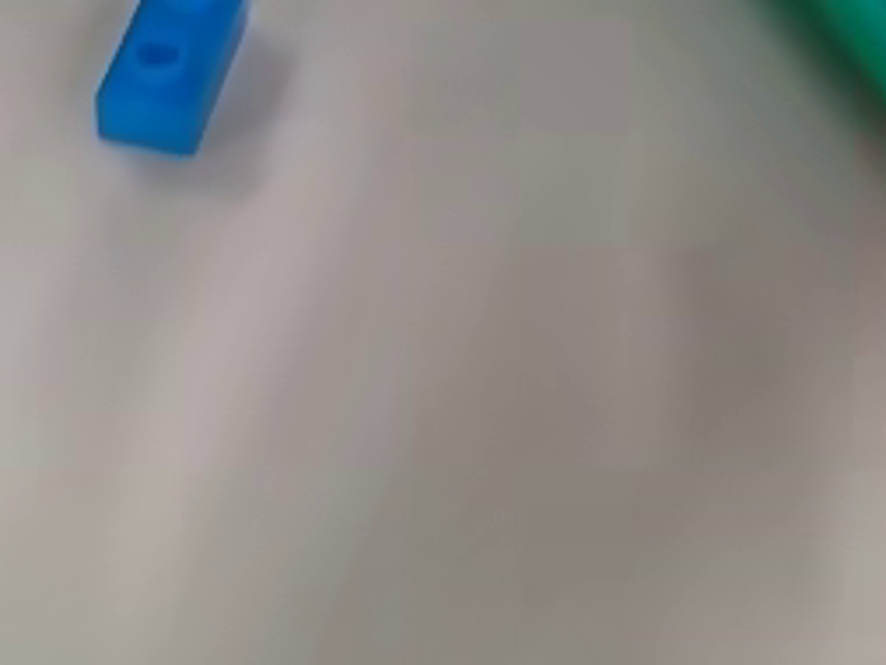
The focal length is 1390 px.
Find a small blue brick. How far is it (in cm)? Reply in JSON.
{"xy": [169, 68], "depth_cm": 20.6}
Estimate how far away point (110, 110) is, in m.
0.207
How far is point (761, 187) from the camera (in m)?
0.219
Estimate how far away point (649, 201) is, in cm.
21.5
